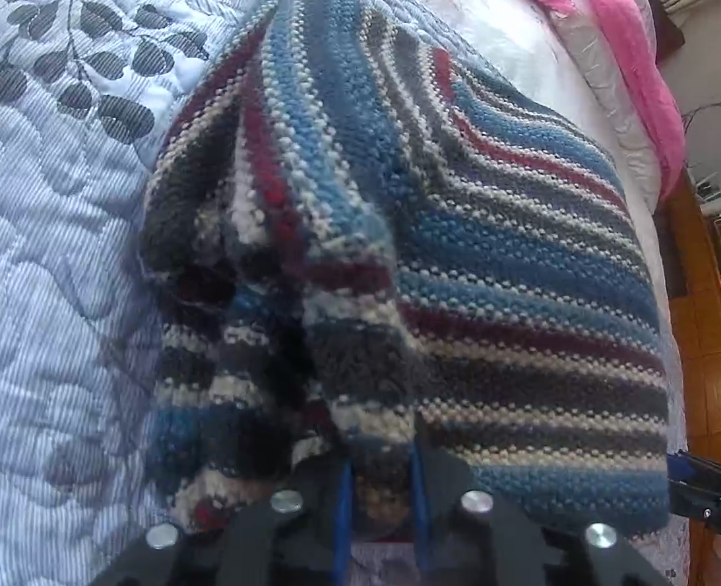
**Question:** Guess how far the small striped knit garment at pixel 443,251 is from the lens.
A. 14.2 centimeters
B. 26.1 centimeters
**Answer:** A. 14.2 centimeters

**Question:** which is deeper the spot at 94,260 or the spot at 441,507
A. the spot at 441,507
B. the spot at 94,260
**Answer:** B. the spot at 94,260

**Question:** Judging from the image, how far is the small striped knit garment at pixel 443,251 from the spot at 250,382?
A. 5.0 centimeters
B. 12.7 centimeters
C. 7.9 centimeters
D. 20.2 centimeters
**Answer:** C. 7.9 centimeters

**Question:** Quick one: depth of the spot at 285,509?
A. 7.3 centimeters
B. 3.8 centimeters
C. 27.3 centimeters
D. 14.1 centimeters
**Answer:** A. 7.3 centimeters

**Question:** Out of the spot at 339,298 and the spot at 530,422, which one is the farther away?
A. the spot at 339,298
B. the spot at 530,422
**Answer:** B. the spot at 530,422

